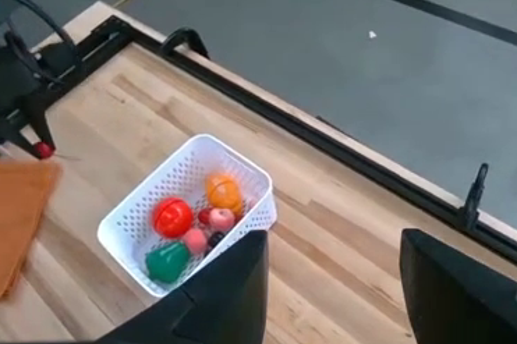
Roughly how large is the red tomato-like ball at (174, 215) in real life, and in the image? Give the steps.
Real span ≈ 5.1 cm
Edge pixels: (158, 231), (186, 204)
Apparent span = √((186 − 158)² + (231 − 204)²) = 39 px
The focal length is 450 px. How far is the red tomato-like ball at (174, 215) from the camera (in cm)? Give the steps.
Distance = focal length × real span ÷ apparent span = 450 × 5.1 ÷ 39 = 58.8 cm
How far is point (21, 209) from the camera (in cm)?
69.1
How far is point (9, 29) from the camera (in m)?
0.452
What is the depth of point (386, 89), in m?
1.887
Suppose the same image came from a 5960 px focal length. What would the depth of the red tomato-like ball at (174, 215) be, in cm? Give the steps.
Distance = focal length × real span ÷ apparent span = 5960 × 5.1 ÷ 39 = 779.4 cm
